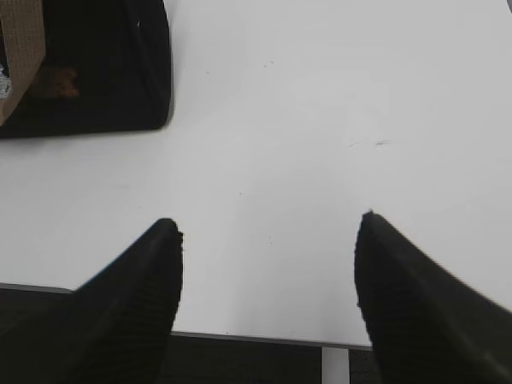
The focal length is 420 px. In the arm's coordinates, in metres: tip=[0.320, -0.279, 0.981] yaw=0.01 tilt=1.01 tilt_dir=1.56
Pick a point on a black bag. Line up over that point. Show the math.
Black bag: at (102, 59)
Going straight down, the gripper lands at: (258, 362)
Gap right in the image ≈ -0.126 m
Gap up in the image ≈ 0.208 m
Image right, in the arm's axes = (cos(yaw), sin(yaw)) = (cos(0.01), sin(0.01)) = (1.000, 0.010)
Image up, in the arm's axes = (-sin(yaw), cos(yaw)) = (-0.010, 1.000)
Move = gap right · image right + gap up · image up = -0.126 · (1.000, 0.010) + 0.208 · (-0.010, 1.000) = (-0.128, 0.207) m
Target = tip + move = (0.320, -0.279) + (-0.128, 0.207) = (0.192, -0.072) m
Distance to move = √((-0.128)² + 0.207²) = 0.243 m
Lined up already (within 0.02 m)? 0.243 ≥ 0.02, so no
